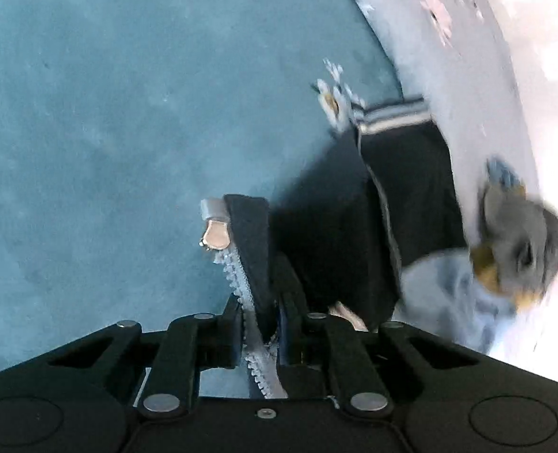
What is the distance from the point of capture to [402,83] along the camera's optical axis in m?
0.48

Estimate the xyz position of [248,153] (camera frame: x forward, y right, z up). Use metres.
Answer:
(0.306, -0.026, 0.063)

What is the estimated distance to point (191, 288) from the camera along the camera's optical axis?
0.26 m

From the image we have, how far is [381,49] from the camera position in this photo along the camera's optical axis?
0.47 metres

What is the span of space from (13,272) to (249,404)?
0.635ft

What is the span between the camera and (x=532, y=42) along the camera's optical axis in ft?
3.79

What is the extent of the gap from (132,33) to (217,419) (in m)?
0.28

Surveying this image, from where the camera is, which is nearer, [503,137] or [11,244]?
[11,244]

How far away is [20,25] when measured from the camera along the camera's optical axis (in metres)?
0.17

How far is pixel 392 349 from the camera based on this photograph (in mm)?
84

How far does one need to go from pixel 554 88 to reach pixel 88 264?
186.3cm

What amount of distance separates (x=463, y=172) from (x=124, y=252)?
50.1 centimetres

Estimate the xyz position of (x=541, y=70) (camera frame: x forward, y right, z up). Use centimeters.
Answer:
(120.5, 124.0, 70.8)

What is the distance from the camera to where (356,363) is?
7.6cm

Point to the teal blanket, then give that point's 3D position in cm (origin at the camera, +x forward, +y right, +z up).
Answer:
[71, 110], at (20.5, -14.1, 7.9)

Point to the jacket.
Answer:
(358, 229)

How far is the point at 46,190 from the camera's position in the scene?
19.2 centimetres

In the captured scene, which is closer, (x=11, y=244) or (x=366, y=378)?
(x=366, y=378)
